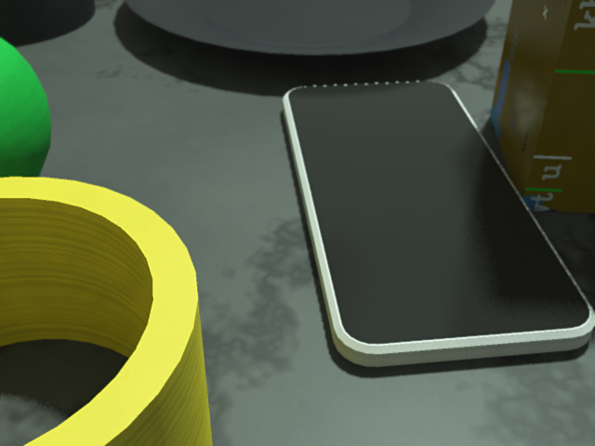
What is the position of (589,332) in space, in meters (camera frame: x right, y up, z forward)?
(0.079, -0.030, 0.195)

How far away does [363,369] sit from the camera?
0.628ft

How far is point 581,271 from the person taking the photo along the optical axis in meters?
0.224

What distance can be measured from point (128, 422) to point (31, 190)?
7.6 cm

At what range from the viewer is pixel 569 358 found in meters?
0.196

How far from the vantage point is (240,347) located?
19.7 cm

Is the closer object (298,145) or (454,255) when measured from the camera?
(454,255)

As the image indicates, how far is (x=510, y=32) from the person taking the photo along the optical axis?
0.273 m

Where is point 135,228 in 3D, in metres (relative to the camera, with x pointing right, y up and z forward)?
(-0.036, -0.001, 0.161)

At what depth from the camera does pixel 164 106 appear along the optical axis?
12.06 inches

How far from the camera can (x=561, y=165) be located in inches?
9.32

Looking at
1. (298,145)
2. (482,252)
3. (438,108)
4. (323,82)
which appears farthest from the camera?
(323,82)

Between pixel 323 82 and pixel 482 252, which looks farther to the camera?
pixel 323 82

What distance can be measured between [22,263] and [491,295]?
127 mm

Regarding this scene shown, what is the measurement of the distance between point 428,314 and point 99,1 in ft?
0.966

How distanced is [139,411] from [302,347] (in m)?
0.082

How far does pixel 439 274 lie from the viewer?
21.0 cm
